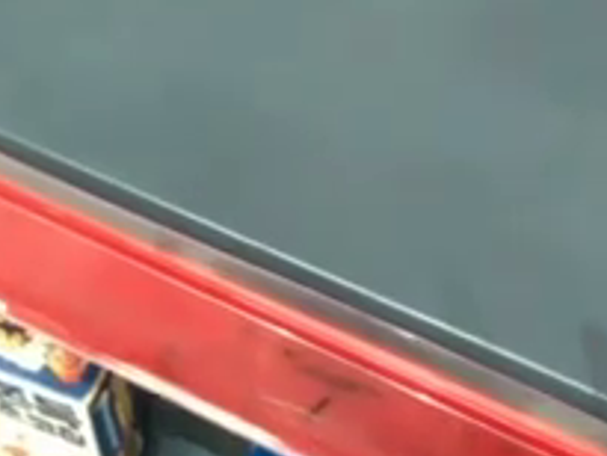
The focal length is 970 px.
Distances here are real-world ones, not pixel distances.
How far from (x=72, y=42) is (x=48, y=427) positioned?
0.308 metres

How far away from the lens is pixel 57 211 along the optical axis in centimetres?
27.0

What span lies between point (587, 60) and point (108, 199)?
159 mm

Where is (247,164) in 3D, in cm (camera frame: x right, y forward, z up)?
(-1.7, 27.8, 1.9)

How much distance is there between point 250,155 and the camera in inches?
11.03

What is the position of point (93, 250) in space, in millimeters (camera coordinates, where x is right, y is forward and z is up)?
(-59, 272, -6)

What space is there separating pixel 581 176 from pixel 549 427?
0.077 m

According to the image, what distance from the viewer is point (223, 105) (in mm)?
290

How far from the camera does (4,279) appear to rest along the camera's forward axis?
0.970 ft

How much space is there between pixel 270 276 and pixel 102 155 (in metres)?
0.061

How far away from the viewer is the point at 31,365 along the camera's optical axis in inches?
20.24

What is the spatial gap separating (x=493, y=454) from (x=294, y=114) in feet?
0.363

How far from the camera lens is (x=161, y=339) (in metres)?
0.283

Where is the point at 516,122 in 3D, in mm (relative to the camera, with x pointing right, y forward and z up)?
(64, 296, 32)

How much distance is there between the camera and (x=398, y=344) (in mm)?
254

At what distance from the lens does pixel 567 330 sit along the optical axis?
25.7 cm

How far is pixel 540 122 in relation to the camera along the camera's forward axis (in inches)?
11.69
